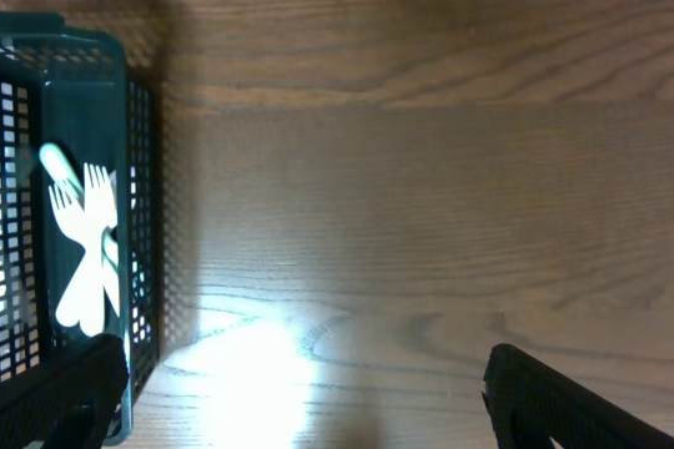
how much to nudge the hand left or right for the basket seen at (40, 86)
Use cm. Count right as positive. -> -22.7
What vertical correction in the tool frame aligns the tool tip with the basket, in cm? Use signs: + is up. -> +3.5
Along the approach direction, how far must the gripper still advance to reach the basket, in cm? -> 28.9
